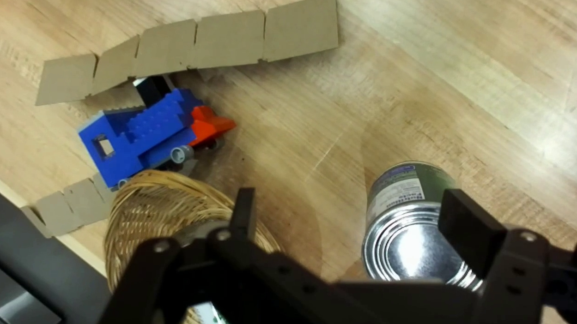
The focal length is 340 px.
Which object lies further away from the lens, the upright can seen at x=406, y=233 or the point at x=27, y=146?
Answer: The point at x=27, y=146
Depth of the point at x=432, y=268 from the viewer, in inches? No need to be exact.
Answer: ~7 in
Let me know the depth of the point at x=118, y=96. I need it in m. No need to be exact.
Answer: ~0.30 m
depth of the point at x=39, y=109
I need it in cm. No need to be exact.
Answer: ~33 cm
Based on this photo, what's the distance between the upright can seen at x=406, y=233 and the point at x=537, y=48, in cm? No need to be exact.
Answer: ~14 cm
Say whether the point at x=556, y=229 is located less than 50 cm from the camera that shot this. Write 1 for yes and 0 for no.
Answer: 1
